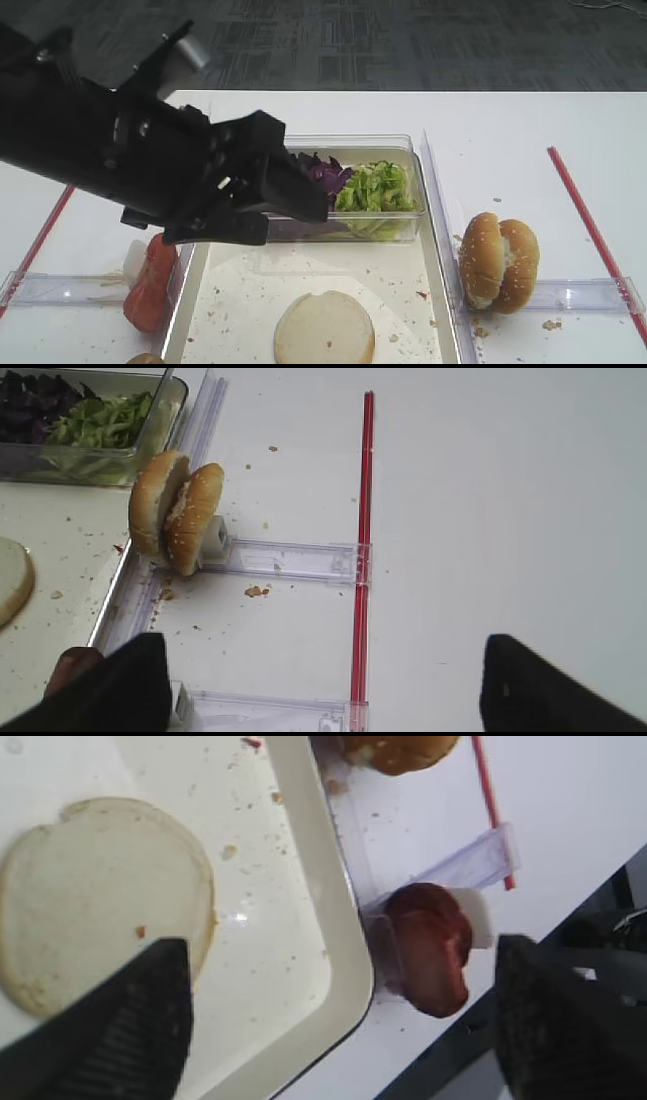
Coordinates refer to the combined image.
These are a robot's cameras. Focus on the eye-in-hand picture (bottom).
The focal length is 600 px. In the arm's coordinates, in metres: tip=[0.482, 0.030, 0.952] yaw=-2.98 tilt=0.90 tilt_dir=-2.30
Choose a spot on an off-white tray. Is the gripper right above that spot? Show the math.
Off-white tray: at (301, 941)
Going straight down, the gripper lands at: (41, 955)
Error right in the image ~ 0.132 m
Error up in the image ~ 0.002 m
Image right, in the arm's axes = (cos(yaw), sin(yaw)) = (cos(-2.98), sin(-2.98)) = (-0.987, -0.161)
Image up, in the arm's axes = (-sin(yaw), cos(yaw)) = (0.161, -0.987)
Move = error right * image right + error up * image up = 0.132 * (-0.987, -0.161) + 0.002 * (0.161, -0.987) = (-0.130, -0.023) m
Goal = tip + move = (0.482, 0.030) + (-0.130, -0.023) = (0.352, 0.007) m
Distance to move = sqrt((-0.130)**2 + (-0.023)**2) = 0.132 m
Lined up (within 0.02 m)? 0.132 >= 0.02, so no
